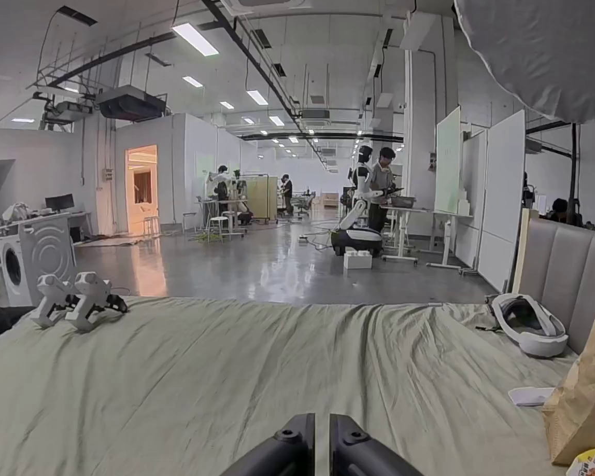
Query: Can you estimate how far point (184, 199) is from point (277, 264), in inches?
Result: 157.3in.
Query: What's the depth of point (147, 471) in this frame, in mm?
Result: 302mm.
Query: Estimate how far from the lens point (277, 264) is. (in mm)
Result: 3783mm.
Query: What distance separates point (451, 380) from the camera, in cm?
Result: 51.4cm.
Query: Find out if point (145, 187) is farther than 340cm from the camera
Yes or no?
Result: Yes.
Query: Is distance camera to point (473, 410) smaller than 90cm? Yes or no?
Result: Yes.
